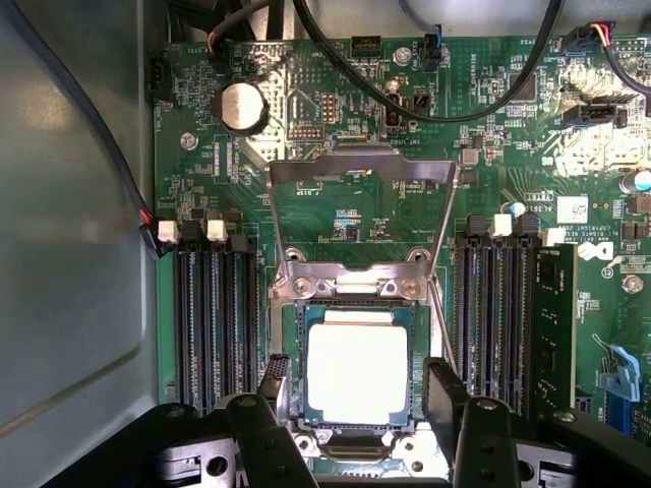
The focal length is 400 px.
**Tell me how far it is between the point at x=363, y=22 and the point at x=73, y=172. [centimeters]**
The direct distance between the point at x=363, y=22 and the point at x=73, y=172 works out to 14.2 cm.

**Tell me how far it is between the point at x=297, y=168 and the point at x=41, y=391. [centimeters]**
The direct distance between the point at x=297, y=168 and the point at x=41, y=391 works out to 10.1 cm.

**Tell me how far it is between the point at x=141, y=441 and the point at x=403, y=168. [centimeters]**
The direct distance between the point at x=141, y=441 and the point at x=403, y=168 works out to 10.1 cm.

**How far into the scene is the point at x=363, y=22, counting from the camera? [centimeters]**
The distance from the camera to the point at x=363, y=22 is 18.7 cm.

**Need to know the nearer one: the point at x=73, y=172 or the point at x=141, y=441.**
In this photo, of the point at x=73, y=172 and the point at x=141, y=441, the one closer to the camera is the point at x=141, y=441.

**How far into the scene is the point at x=403, y=168, counting from the camera? [centimeters]**
Measured from the camera, the point at x=403, y=168 is 12.5 cm away.

